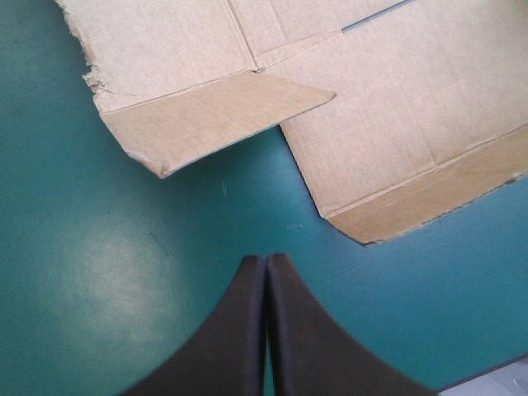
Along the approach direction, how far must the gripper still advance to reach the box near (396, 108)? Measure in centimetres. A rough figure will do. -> 15 cm
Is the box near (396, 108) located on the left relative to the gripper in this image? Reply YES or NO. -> NO
